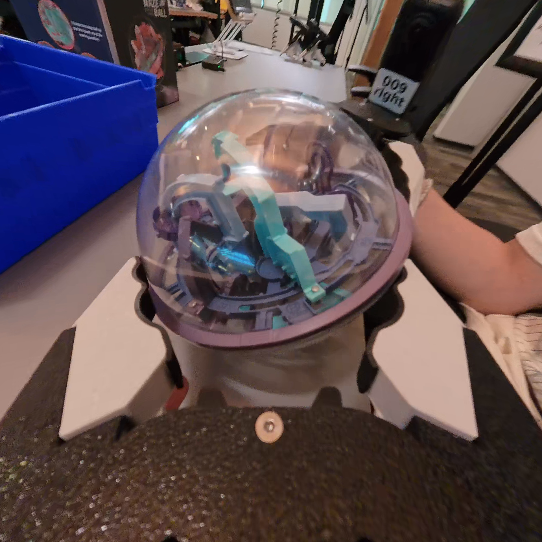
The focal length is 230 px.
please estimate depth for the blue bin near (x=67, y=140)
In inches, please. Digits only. 8
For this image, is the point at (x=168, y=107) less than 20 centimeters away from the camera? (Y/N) N.
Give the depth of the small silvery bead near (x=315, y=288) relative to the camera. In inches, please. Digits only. 4
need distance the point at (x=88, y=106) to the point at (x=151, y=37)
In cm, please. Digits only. 35
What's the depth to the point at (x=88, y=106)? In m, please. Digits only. 0.21
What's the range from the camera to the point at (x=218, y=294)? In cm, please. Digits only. 10
